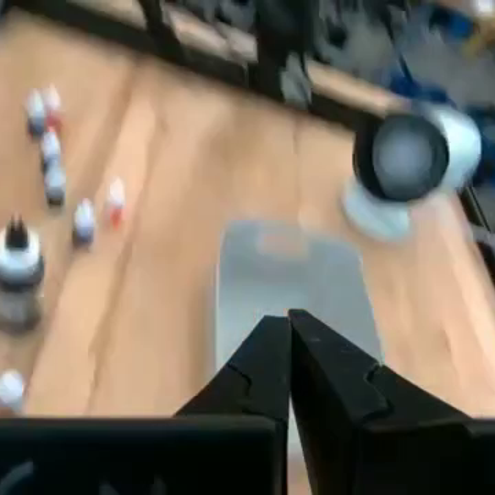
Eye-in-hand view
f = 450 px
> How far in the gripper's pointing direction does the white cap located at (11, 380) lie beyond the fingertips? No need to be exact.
About 0.15 metres
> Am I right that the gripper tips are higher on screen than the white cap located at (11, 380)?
Yes
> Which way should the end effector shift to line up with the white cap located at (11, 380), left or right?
Left
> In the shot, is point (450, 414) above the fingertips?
No
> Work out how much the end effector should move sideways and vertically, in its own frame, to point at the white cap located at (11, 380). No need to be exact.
Left by 0.17 metres and down by 0.13 metres
